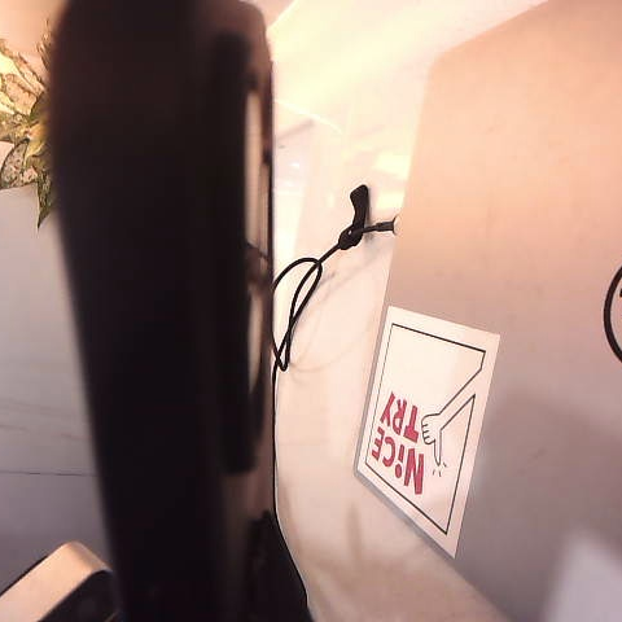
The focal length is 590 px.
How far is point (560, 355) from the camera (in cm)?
19.7
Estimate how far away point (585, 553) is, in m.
0.18
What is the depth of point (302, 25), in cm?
60.6
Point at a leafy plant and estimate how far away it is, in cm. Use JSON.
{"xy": [25, 143], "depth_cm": 100.6}
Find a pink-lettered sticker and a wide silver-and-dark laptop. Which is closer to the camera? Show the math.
Pink-lettered sticker: at (423, 423), depth ≈ 26.7 cm
Wide silver-and-dark laptop: at (552, 193), depth ≈ 21.1 cm
Compare the depths: 21.1 < 26.7
Closer: wide silver-and-dark laptop
